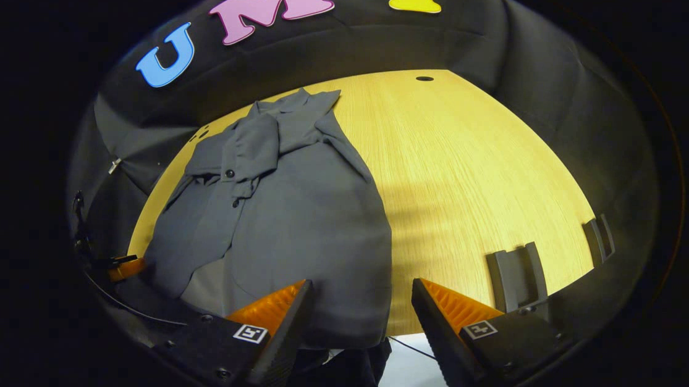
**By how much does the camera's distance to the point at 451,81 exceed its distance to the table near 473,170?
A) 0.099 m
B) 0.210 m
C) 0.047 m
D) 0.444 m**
B

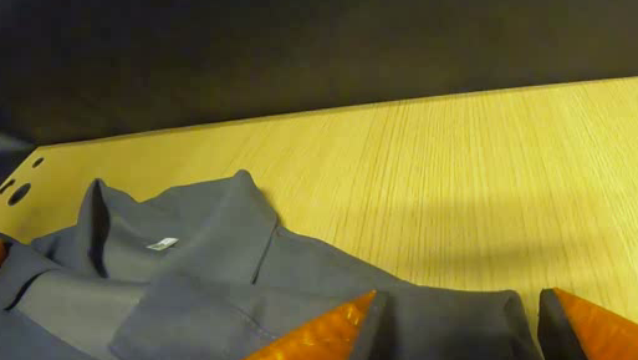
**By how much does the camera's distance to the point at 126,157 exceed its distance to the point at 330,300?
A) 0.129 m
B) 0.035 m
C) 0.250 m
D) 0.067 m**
C

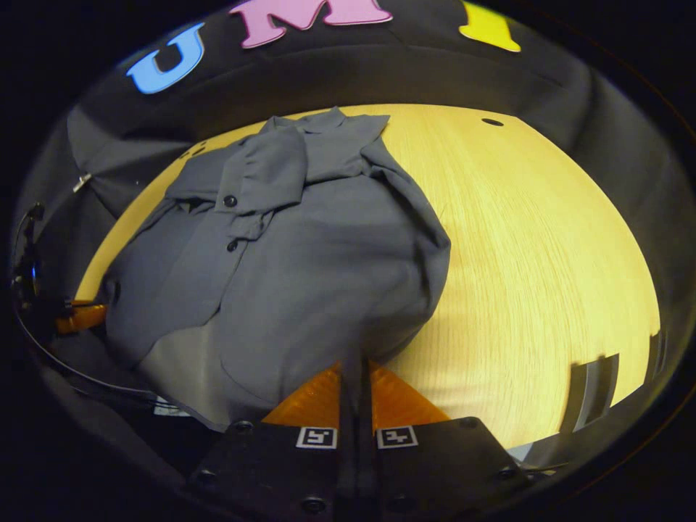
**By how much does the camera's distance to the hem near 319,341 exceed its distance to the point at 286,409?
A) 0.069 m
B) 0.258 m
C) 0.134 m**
A

